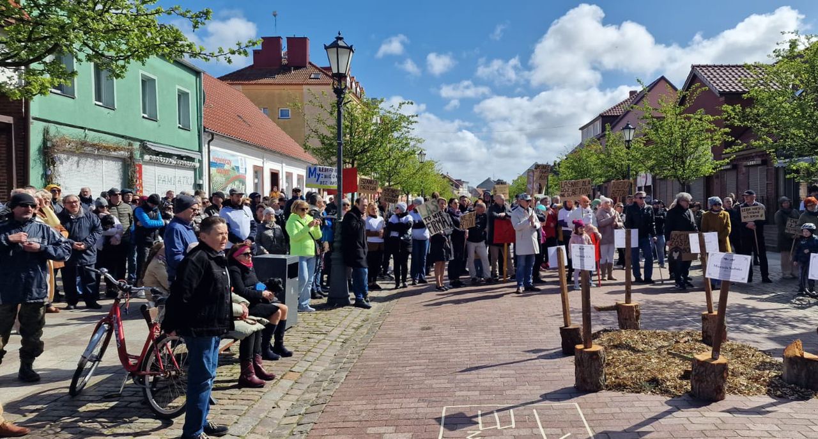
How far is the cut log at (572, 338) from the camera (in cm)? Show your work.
Opposite edges: (570, 325), (570, 356)
Physical span: about 33.8 cm
Span in pixels = 356 - 325 = 31 px
Focal length: about 600 px
Depth = focal length * physical span / span in pixels = 600 * 33.8 / 31 = 654.2 cm
